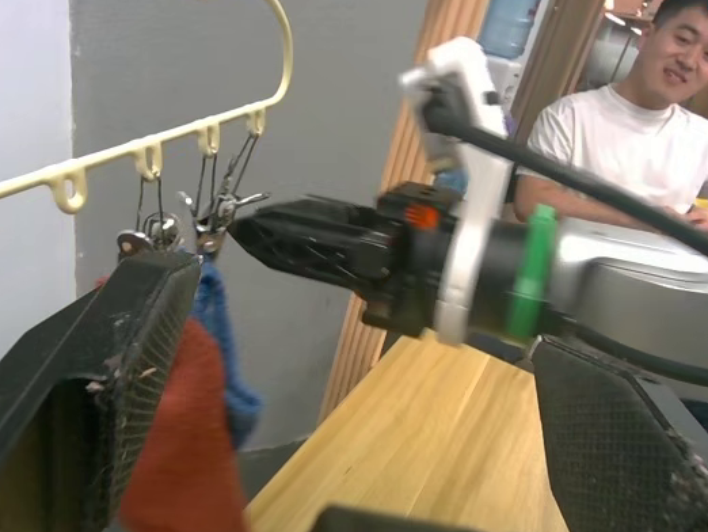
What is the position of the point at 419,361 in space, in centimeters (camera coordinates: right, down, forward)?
(6.8, 9.9, 55.3)

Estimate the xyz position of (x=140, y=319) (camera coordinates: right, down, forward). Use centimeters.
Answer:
(-2.7, 0.7, 6.8)

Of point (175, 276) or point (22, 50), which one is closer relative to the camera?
point (175, 276)

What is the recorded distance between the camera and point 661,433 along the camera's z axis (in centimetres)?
6.9

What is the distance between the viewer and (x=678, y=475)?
0.215 ft

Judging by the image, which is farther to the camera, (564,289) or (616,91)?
(616,91)

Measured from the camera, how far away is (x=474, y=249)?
8.25 inches

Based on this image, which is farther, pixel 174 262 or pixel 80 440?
pixel 174 262

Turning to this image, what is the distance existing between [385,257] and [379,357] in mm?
412

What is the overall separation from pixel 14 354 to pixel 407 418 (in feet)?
1.457

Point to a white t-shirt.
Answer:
(635, 141)

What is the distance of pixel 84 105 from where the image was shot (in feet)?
2.480

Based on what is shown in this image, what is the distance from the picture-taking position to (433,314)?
0.219 m

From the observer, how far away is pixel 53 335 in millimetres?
65

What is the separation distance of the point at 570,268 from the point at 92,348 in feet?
0.586

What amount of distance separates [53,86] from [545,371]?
79.8cm

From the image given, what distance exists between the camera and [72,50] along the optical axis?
719 millimetres

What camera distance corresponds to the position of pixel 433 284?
215mm
